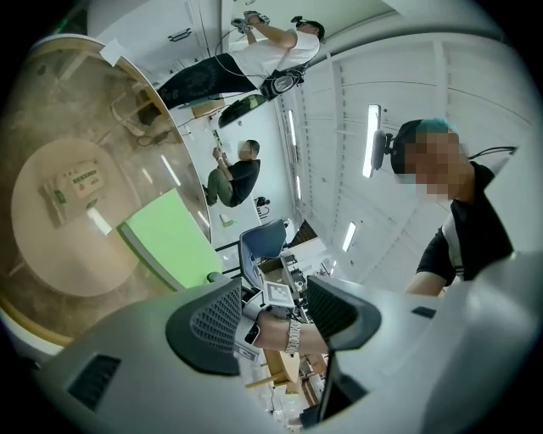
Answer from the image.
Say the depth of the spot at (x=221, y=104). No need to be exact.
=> around 2.0 metres
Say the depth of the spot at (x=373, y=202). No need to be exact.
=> around 2.2 metres
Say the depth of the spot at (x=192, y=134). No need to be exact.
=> around 1.6 metres
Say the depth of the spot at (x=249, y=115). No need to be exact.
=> around 3.9 metres
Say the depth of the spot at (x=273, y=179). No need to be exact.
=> around 5.5 metres
